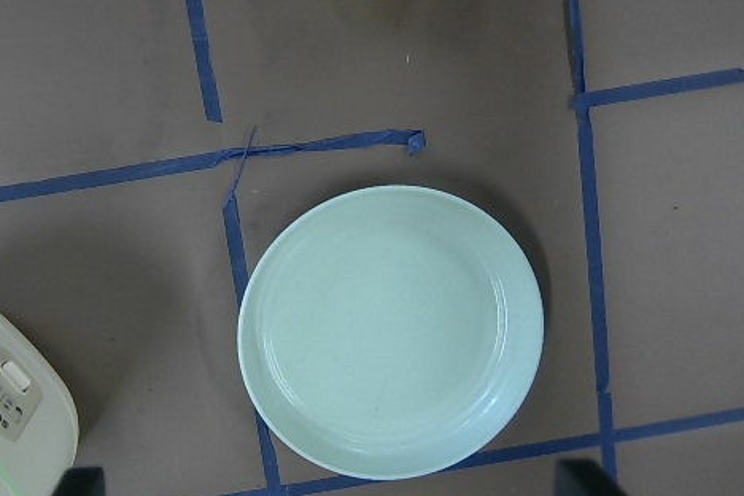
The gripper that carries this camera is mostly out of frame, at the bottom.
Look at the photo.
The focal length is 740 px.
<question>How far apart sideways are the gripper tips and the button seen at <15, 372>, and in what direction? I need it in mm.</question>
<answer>Lining my fingers up with the button seen at <15, 372> takes a sideways move of 158 millimetres left.</answer>
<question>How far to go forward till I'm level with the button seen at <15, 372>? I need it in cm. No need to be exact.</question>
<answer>Only counting the approach direction, the button seen at <15, 372> is forward of the fingertip plane by 26 centimetres.</answer>
